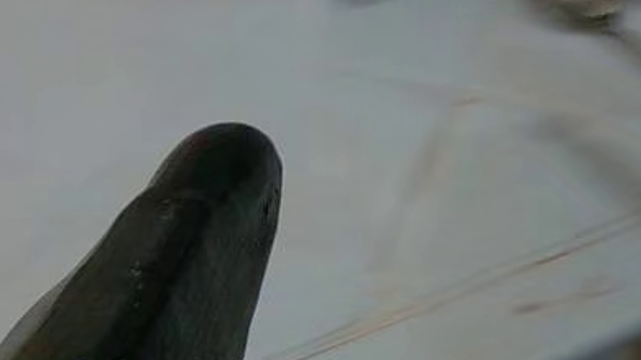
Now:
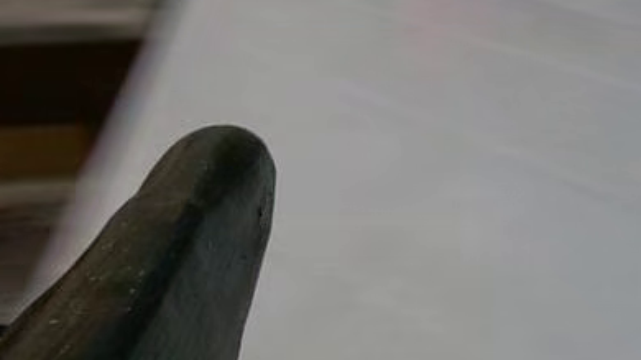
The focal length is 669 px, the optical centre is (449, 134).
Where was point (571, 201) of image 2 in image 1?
[4, 168]
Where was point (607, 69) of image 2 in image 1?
[159, 3]
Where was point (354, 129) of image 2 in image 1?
out of view
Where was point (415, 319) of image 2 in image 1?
out of view
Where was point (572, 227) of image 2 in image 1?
out of view
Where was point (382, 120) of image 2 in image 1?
out of view
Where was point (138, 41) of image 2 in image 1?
out of view
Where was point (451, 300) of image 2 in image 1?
out of view
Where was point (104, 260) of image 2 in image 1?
on the gripper
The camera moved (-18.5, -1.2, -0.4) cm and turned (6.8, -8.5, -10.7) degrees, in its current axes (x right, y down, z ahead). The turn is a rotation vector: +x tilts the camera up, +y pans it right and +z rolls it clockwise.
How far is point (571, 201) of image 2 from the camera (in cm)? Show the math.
Same point in image 1: (4, 168)
Lens distortion: small
Without the rotation = (4, 168) rotated by (-6.8, 8.5, 10.7) degrees = (127, 173)
Parallax in x = 127 - 571 = -444 px
Pixels from centre = 127 - 449 = -322 px
Depth = (focal length * move right - pixels from centre * move ahead) / parallax = (669 * (-18.5) - (-322) * (-0.4)) / (-444) = (-12376.5 - 128.8) / (-444) = -12505.3 / (-444) = 28.2 cm
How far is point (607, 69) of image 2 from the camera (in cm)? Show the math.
Same point in image 1: (159, 3)
Lens distortion: small
Without the rotation = (159, 3) rotated by (-6.8, 8.5, 10.7) degrees = (294, 49)
Parallax in x = 294 - 607 = -313 px
Pixels from centre = 294 - 449 = -155 px
Depth = (focal length * move right - pixels from centre * move ahead) / parallax = (669 * (-18.5) - (-155) * (-0.4)) / (-313) = (-12376.5 - 62) / (-313) = -12438.5 / (-313) = 39.7 cm
